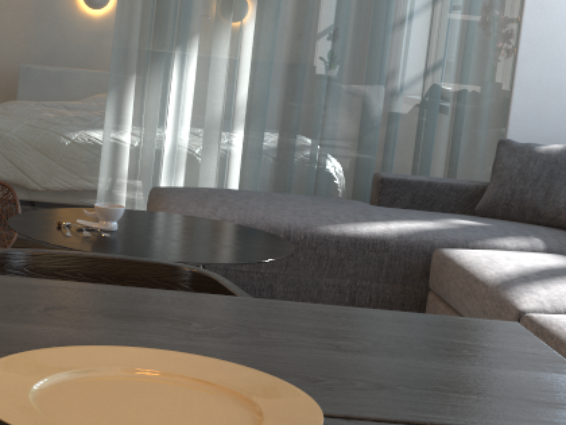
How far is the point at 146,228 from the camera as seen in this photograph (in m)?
3.56

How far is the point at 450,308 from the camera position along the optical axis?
4037mm

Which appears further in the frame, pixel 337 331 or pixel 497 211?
pixel 497 211

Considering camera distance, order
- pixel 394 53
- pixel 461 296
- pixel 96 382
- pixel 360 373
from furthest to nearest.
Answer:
pixel 394 53
pixel 461 296
pixel 360 373
pixel 96 382

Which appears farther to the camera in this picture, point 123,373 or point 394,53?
point 394,53

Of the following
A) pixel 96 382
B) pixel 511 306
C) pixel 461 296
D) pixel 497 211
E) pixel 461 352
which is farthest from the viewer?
pixel 497 211

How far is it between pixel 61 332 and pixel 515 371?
57 cm

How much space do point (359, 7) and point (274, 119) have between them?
61cm

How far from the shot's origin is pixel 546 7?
5397mm

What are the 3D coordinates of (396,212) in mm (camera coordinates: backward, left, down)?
(-4804, -443, -1)

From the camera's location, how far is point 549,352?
1676 millimetres

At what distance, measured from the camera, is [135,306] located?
1647 millimetres

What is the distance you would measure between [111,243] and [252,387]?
2005mm

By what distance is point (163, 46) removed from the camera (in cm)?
522

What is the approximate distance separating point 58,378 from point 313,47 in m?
4.15

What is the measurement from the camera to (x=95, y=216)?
347 cm

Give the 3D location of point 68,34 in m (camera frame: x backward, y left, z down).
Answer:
(-5.16, 0.94, -0.78)

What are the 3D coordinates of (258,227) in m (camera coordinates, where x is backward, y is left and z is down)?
(-4.24, 0.09, 0.05)

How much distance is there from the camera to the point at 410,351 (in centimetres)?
159

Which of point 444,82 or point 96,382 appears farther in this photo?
point 444,82

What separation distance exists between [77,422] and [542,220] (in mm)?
3919

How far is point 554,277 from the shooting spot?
12.3ft

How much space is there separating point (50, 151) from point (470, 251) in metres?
2.01
